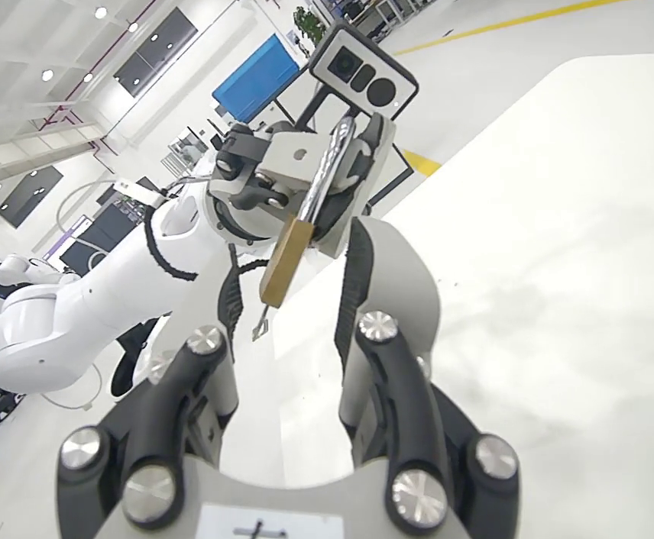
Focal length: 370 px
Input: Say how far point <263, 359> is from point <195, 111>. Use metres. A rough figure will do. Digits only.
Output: 5.5
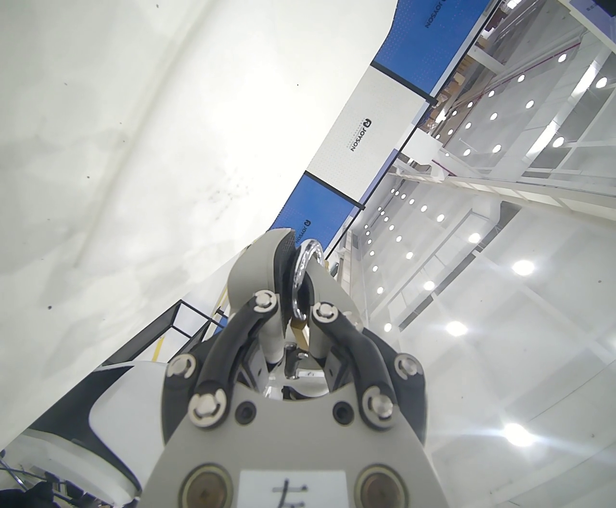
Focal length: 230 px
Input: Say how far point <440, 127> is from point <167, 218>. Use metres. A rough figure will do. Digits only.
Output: 13.8
